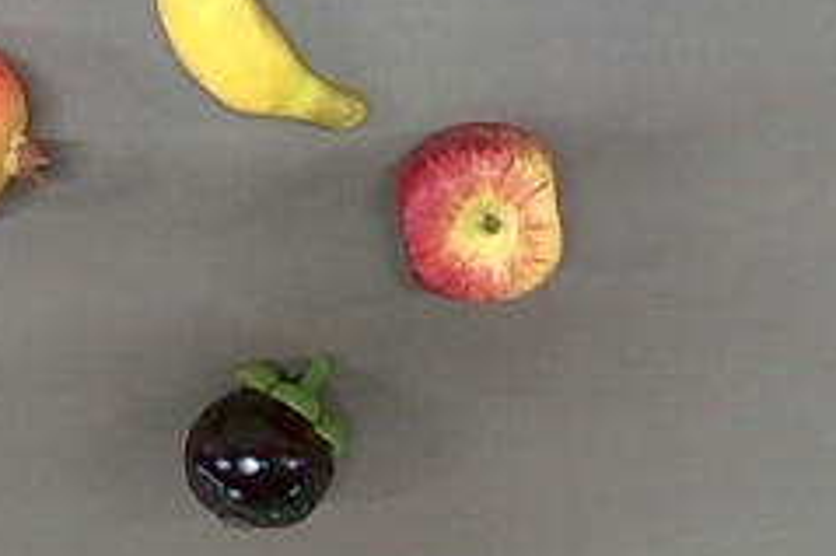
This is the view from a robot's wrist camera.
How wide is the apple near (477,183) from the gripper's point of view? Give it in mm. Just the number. 60
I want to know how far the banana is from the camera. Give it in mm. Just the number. 526
